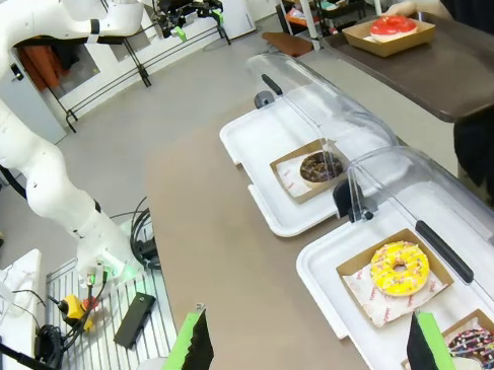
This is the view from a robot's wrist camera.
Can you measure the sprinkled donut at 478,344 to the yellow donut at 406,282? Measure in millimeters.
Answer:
150 millimetres
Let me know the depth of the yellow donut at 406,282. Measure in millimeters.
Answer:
542 millimetres
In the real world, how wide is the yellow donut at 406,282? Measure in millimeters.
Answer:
94 millimetres
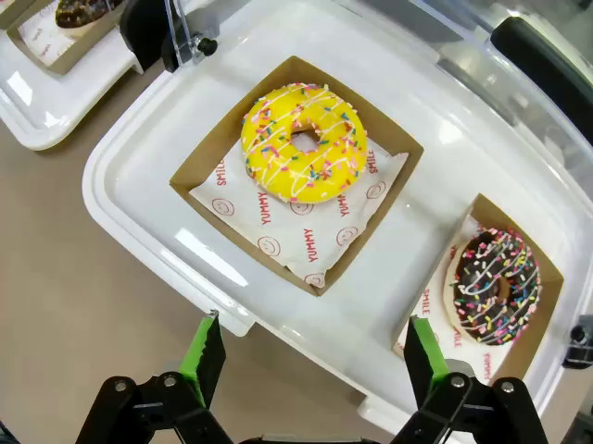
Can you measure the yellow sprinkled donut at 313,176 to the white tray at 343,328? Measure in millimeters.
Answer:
113 millimetres
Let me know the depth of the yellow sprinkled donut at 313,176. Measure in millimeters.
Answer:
225 millimetres
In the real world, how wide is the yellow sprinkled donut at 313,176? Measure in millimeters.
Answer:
89 millimetres
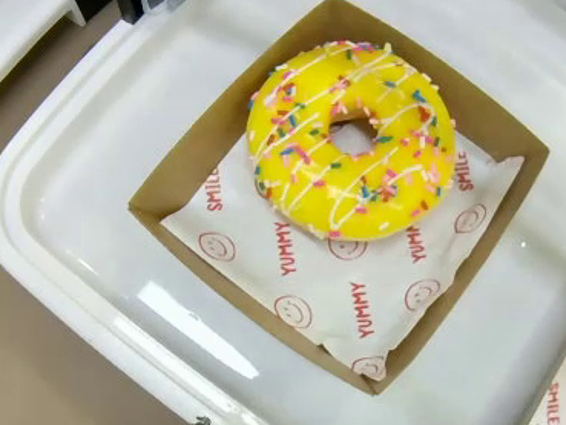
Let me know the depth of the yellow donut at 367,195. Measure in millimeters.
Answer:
225 millimetres
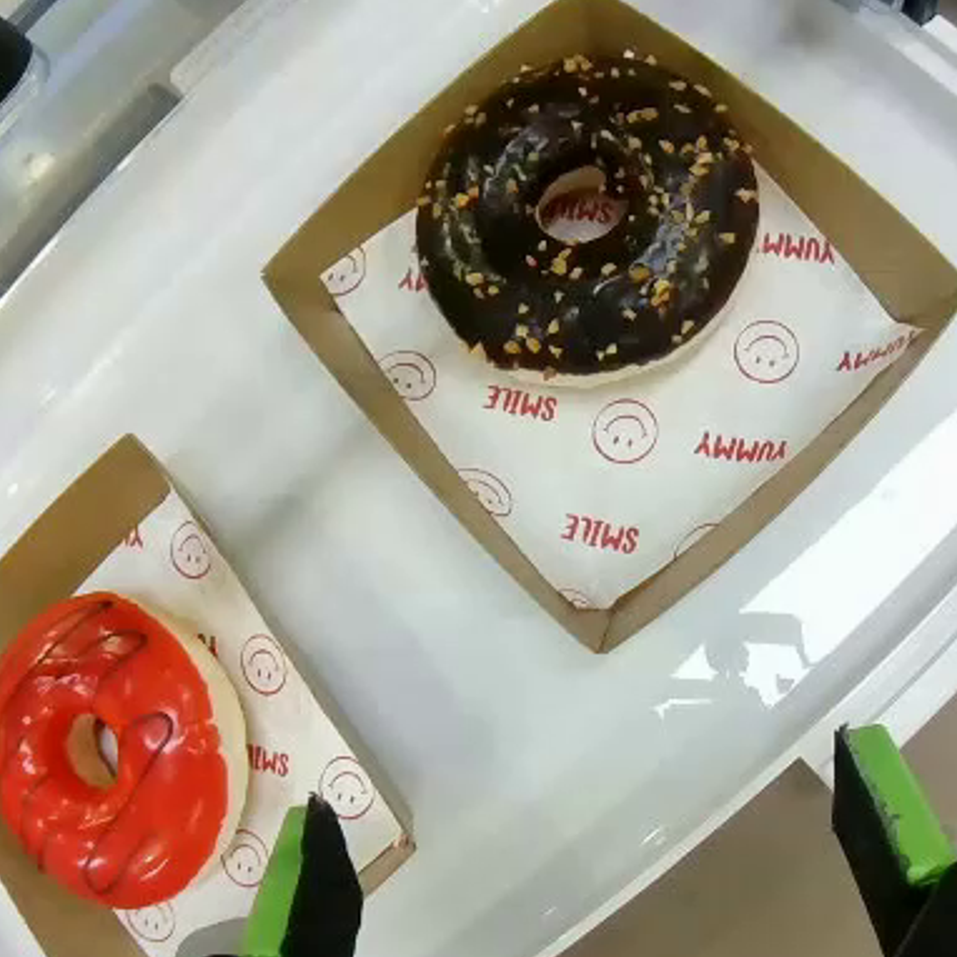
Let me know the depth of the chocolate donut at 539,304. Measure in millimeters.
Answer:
220 millimetres
